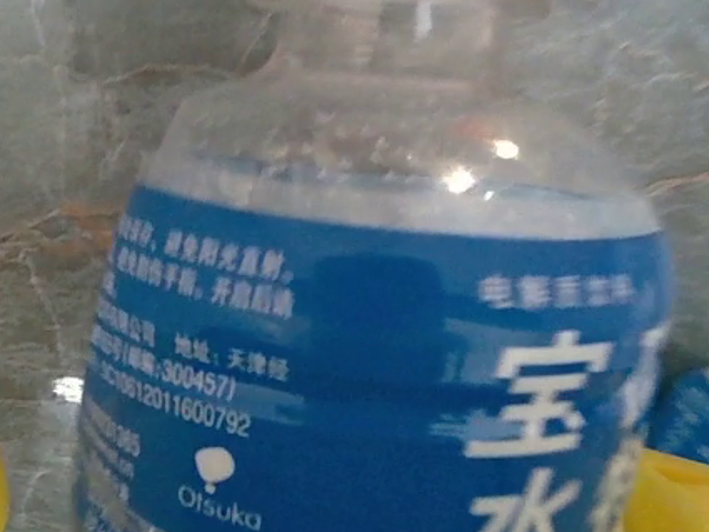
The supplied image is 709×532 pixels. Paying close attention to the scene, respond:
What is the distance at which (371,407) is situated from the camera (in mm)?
61

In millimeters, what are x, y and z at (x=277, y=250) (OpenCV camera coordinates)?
(-7, -1, 63)

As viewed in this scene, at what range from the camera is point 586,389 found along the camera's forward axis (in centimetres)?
6.7

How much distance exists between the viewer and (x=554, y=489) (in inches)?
2.67

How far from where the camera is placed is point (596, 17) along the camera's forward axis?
0.358 feet

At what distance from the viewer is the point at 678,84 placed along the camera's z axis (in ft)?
0.383

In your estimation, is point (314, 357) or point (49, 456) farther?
point (49, 456)

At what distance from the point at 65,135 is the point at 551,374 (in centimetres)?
7.3

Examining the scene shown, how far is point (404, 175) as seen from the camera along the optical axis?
65mm

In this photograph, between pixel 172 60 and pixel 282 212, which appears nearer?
pixel 282 212

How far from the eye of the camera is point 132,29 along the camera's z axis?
0.091 meters

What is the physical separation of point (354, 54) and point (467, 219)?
0.025m

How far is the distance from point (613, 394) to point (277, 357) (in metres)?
0.034

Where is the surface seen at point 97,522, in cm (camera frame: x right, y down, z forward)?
(-2.9, 2.9, 7.2)

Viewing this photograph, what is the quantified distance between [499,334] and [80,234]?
0.067 metres

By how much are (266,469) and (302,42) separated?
0.158ft

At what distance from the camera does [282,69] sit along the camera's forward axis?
7.8 centimetres

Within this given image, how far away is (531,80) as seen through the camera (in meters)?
0.110

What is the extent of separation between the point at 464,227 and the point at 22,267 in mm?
70

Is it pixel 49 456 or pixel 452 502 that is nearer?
pixel 452 502

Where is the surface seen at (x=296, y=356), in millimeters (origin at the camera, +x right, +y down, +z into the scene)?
(-6, 8, 61)
